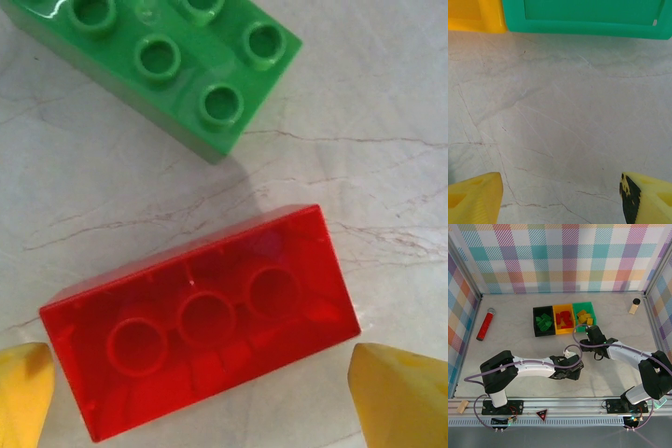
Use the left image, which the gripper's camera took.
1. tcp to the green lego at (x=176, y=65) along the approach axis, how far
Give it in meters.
0.013 meters
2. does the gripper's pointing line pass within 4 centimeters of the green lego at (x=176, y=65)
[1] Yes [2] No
2
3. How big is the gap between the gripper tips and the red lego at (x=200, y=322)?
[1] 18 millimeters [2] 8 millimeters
1
